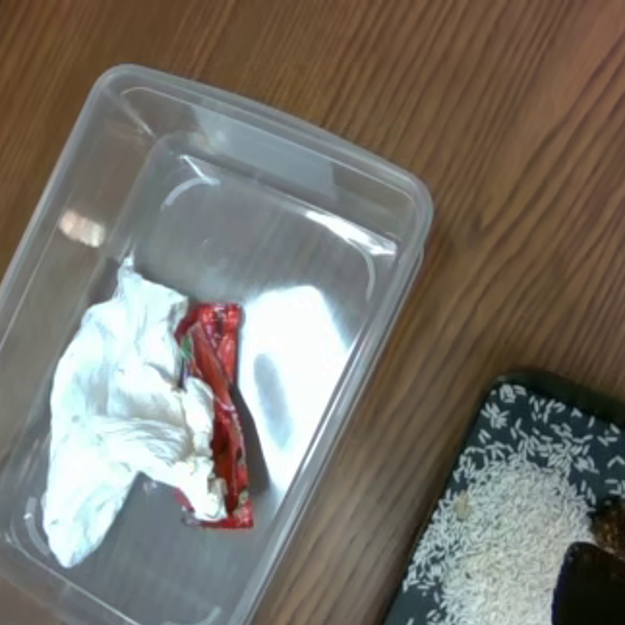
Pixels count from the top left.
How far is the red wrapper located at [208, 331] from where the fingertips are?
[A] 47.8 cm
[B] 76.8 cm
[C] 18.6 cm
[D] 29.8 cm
[D] 29.8 cm
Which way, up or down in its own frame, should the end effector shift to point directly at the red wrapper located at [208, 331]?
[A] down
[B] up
[A] down
